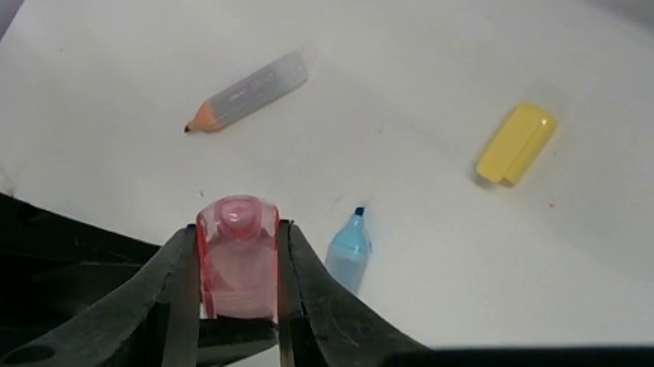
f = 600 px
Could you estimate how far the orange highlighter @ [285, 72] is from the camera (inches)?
Roughly 15.7 in from the viewpoint.
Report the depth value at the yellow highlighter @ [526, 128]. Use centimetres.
About 30.1 cm.
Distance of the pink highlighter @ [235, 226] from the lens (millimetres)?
About 143 mm.
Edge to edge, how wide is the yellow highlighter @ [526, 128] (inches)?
Probably around 0.8 in.
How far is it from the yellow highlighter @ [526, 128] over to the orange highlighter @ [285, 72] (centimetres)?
Approximately 15.9 cm.
